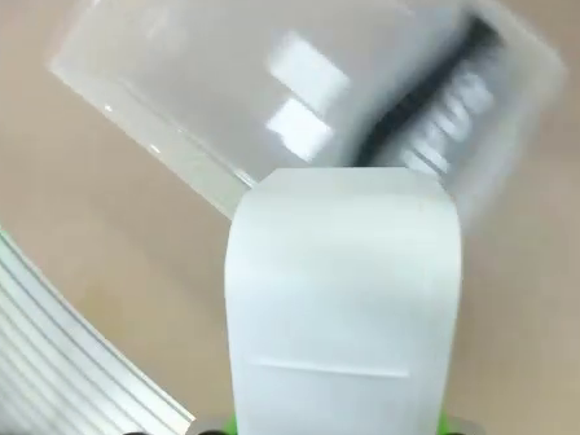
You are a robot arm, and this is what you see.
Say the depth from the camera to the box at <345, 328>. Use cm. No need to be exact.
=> About 9 centimeters.
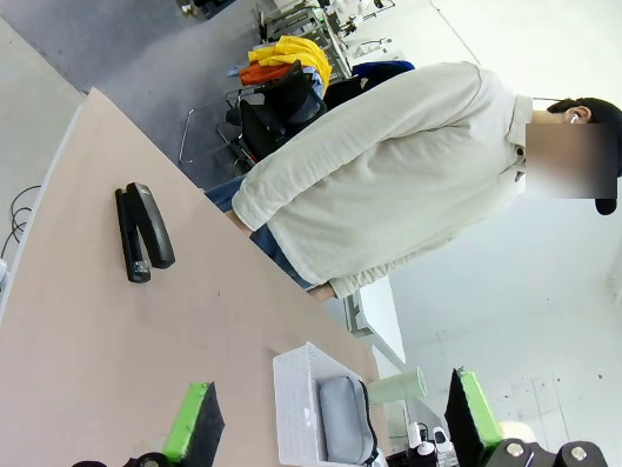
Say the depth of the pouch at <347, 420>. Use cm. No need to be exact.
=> About 76 centimeters.
